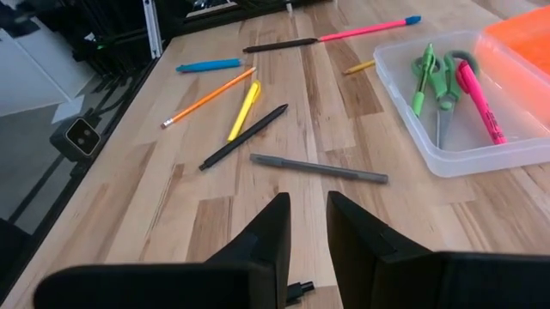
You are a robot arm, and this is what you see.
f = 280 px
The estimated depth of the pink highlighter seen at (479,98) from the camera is 289 millimetres.
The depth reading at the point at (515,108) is 289 millimetres.
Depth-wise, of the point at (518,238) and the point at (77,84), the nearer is the point at (518,238).
